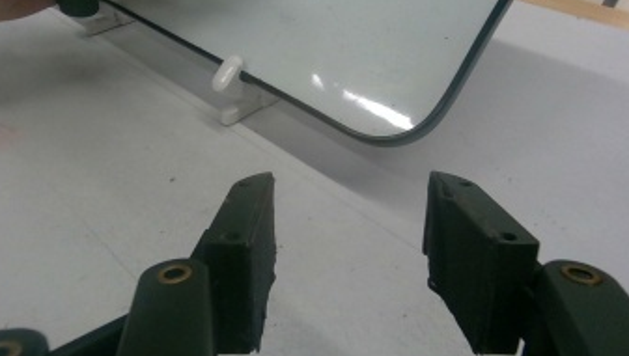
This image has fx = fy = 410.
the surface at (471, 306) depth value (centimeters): 7.9
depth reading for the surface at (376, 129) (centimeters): 18.8
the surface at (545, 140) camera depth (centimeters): 23.6
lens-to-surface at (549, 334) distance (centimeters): 6.5
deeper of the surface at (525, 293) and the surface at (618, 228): surface at (618, 228)
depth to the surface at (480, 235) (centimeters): 7.5
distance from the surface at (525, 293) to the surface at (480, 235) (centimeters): 1.2
